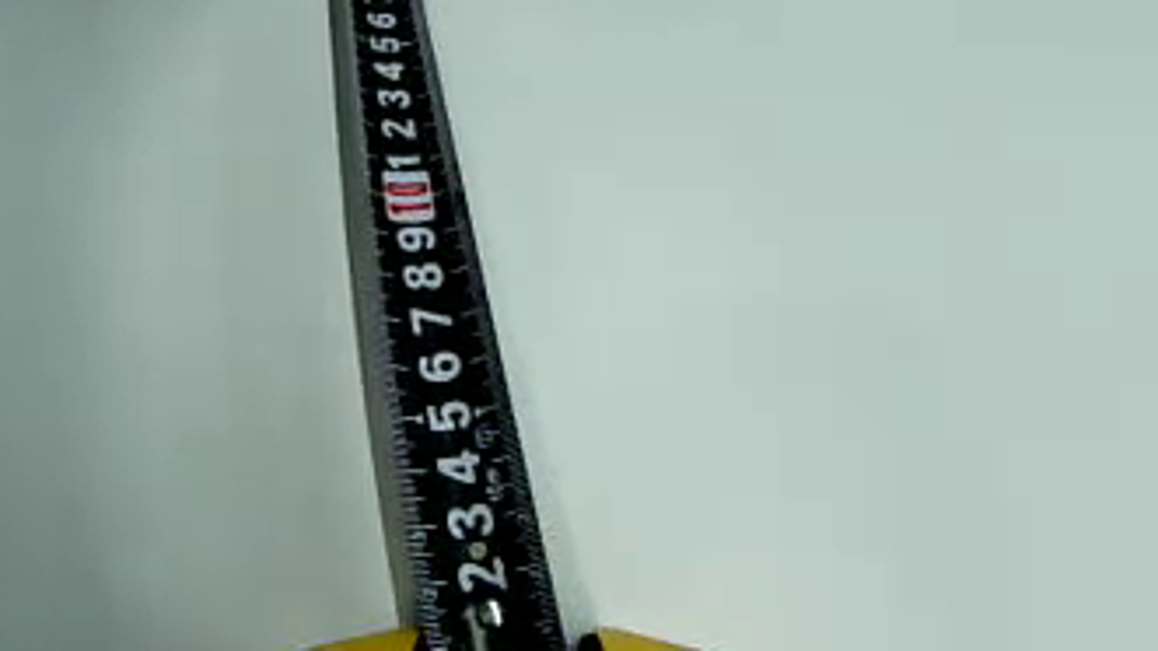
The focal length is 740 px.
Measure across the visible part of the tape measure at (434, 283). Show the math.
Actual size ~ 2.6 cm
Opposite edges: (356, 301), (479, 273)
Apparent size = sqrt((479 - 356)**2 + (301 - 273)**2) = 126 px
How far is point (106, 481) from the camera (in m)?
0.136
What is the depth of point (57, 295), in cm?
15.7
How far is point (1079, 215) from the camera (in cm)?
16.9
